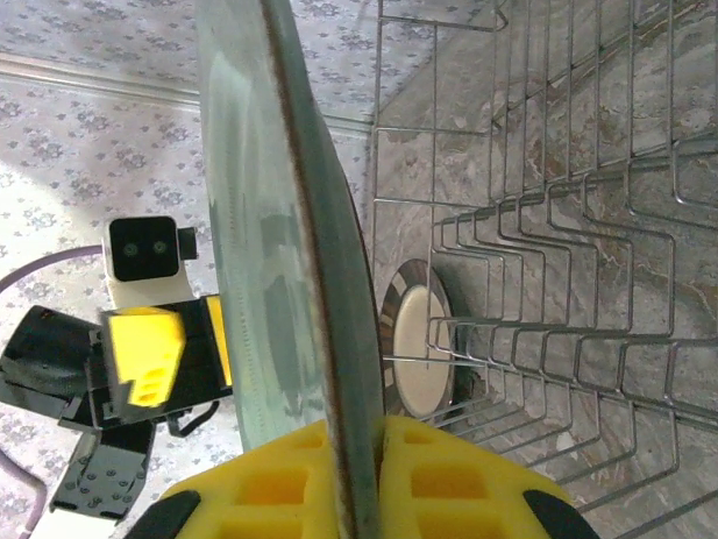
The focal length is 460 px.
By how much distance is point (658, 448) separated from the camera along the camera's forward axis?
0.885 feet

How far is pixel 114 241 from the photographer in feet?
0.931

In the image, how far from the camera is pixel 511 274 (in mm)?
418

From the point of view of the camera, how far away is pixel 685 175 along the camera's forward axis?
10.41 inches

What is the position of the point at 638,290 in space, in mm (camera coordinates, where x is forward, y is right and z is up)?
(291, 180, -13)

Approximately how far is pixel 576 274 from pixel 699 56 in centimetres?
15.4

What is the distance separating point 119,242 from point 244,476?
0.854 ft

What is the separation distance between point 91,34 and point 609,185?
70.4 centimetres

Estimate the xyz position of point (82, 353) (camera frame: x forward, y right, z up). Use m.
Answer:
(0.320, -0.197, -0.060)

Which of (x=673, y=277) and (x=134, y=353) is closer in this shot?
(x=134, y=353)

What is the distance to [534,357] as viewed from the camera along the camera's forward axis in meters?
0.381

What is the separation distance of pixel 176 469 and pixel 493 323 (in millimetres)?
641

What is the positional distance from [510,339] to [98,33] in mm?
685

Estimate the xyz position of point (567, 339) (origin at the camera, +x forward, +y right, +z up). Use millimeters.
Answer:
(347, 159, -53)

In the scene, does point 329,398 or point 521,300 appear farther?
point 521,300

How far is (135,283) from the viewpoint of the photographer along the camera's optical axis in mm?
289

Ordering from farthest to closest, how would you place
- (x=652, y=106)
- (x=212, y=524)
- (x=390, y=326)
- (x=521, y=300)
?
(x=390, y=326)
(x=521, y=300)
(x=652, y=106)
(x=212, y=524)

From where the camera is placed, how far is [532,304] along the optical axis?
1.275 feet

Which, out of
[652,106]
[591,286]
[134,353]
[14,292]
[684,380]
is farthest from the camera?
[14,292]

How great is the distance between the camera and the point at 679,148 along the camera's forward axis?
266 mm

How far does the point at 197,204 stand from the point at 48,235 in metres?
0.243

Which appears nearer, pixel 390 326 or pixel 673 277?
pixel 673 277

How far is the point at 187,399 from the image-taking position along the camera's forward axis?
0.916 ft
